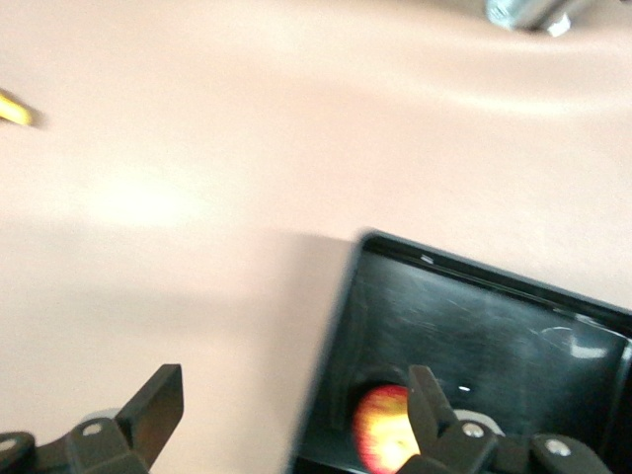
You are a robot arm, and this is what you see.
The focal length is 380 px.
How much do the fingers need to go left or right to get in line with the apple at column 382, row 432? 0.062 m right.
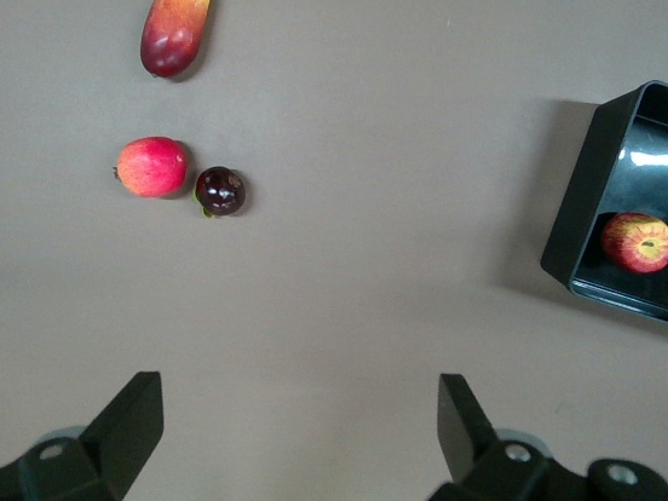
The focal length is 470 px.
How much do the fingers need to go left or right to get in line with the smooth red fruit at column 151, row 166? 0.197 m left.
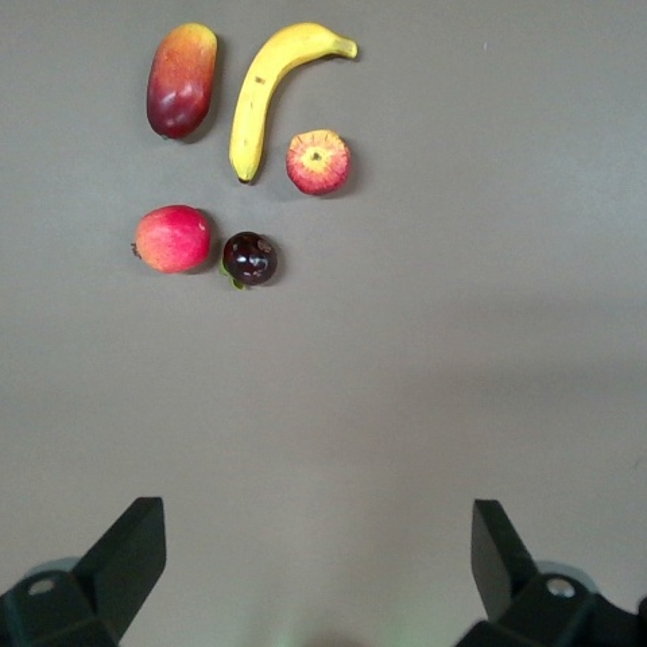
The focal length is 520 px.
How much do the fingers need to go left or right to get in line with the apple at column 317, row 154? 0.025 m left.
